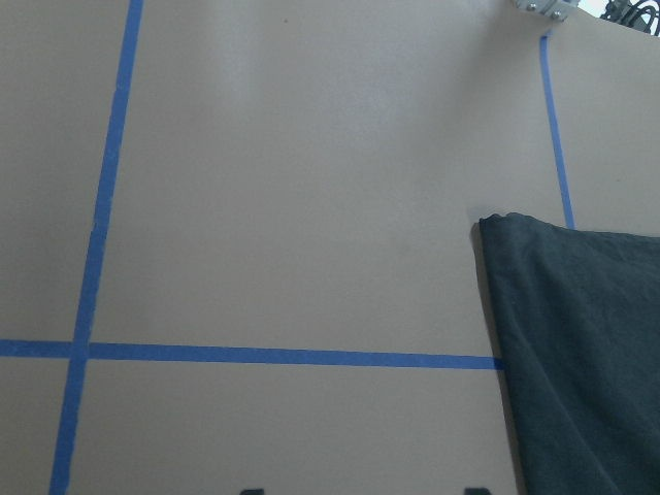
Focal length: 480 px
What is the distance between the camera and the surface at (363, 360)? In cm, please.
34.8 cm.

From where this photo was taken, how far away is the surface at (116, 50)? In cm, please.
Approximately 35.8 cm.

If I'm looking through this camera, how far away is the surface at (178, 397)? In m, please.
It's roughly 0.303 m from the lens.

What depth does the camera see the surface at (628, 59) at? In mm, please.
557 mm, roughly.

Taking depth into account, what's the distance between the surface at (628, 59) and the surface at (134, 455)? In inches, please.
My estimate is 25.2 in.

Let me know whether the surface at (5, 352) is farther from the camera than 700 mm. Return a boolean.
False

